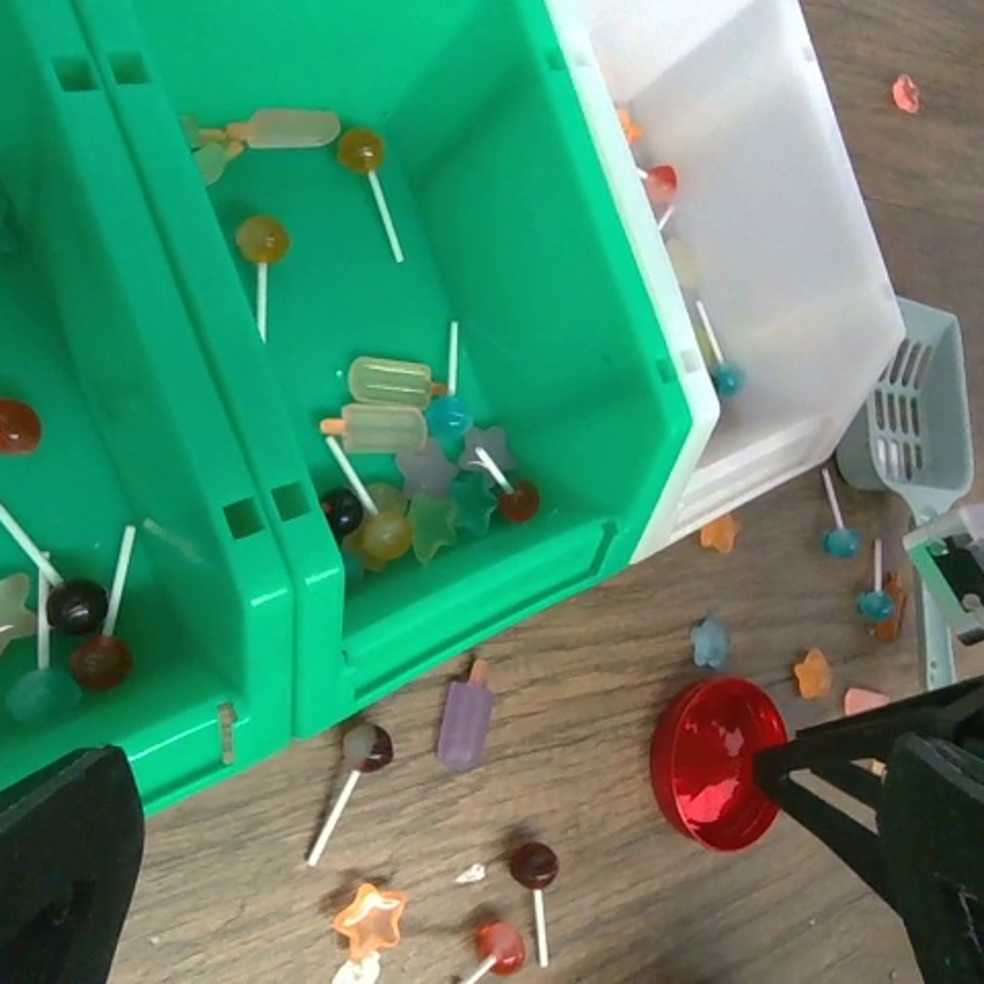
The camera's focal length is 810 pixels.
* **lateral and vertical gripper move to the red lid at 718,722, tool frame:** right: 8.3 cm; down: 14.1 cm
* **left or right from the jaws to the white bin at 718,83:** right
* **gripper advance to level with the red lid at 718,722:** 17.8 cm
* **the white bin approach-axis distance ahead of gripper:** 27.0 cm
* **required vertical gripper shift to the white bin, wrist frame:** up: 8.8 cm
